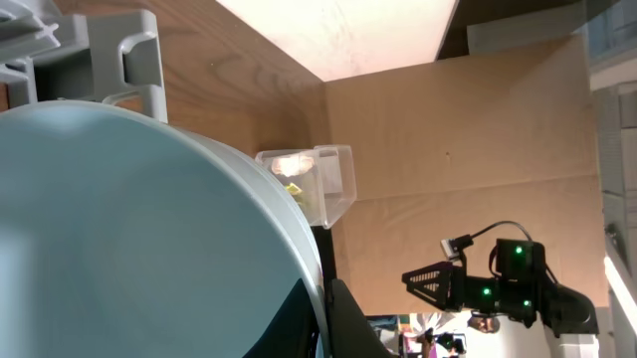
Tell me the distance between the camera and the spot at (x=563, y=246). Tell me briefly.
Estimated at 0.997 metres.
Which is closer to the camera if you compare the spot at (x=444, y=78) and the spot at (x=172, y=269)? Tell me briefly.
The spot at (x=172, y=269) is nearer the lens.
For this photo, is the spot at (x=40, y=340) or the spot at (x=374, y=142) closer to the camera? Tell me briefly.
Going with the spot at (x=40, y=340).
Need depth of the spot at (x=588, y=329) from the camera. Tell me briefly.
0.476 metres from the camera.
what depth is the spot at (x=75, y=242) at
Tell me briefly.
I'd estimate 0.134 metres.
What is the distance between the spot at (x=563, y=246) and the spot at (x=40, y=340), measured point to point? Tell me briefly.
Best guess: 1.237 metres.
